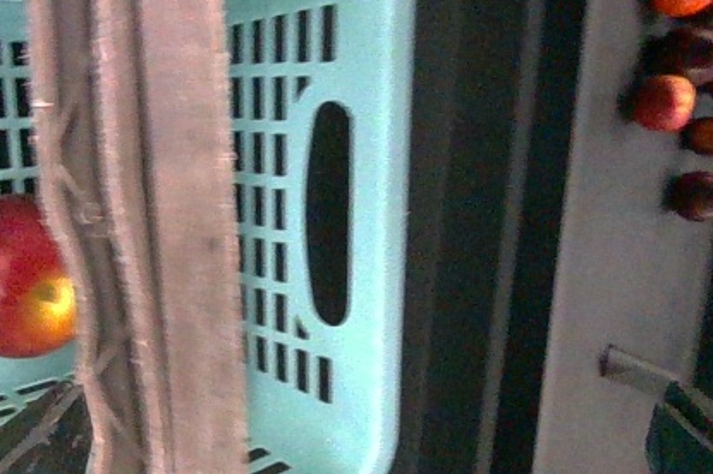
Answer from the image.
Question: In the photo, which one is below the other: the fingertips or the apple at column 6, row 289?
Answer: the fingertips

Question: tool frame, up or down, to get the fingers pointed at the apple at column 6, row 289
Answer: down

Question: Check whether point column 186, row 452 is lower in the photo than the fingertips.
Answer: yes

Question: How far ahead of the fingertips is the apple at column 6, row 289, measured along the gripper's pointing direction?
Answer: 0.179 m

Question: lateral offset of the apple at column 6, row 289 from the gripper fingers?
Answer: 0.144 m left

